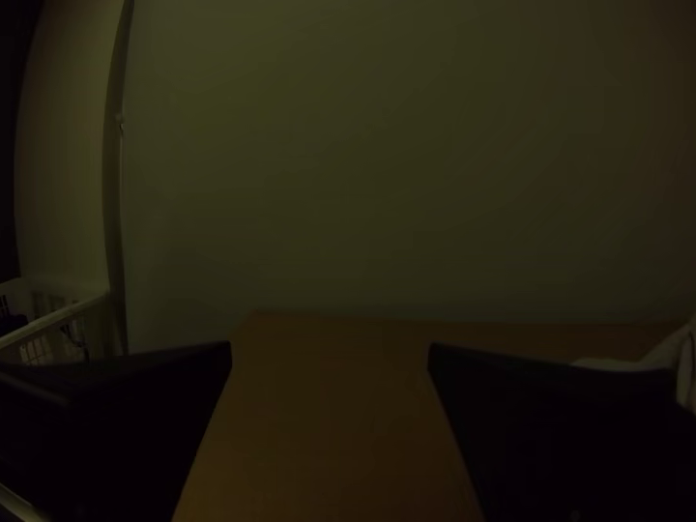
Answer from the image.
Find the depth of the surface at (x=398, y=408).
31cm

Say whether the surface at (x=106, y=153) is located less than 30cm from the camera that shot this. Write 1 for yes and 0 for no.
0

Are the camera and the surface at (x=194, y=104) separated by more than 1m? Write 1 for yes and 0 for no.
0

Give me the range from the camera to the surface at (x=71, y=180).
62cm

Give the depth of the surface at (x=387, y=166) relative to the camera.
55cm

